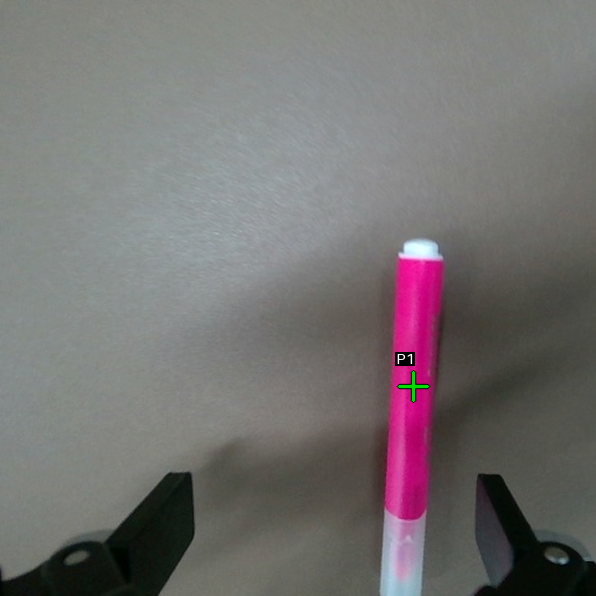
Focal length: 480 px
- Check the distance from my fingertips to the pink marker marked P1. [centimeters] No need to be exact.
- 4 cm
